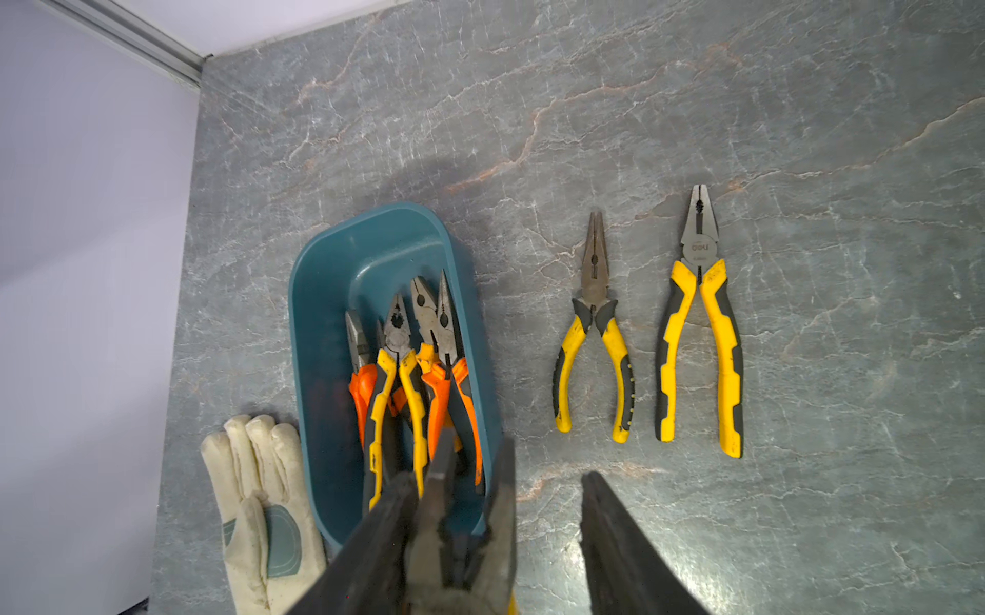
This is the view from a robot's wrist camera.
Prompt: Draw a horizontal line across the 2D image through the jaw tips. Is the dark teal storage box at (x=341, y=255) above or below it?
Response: above

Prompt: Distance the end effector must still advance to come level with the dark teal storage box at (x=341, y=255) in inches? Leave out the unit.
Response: 9.5

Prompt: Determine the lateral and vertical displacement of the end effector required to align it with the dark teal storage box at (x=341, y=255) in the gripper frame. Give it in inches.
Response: left by 5.7; down by 0.9

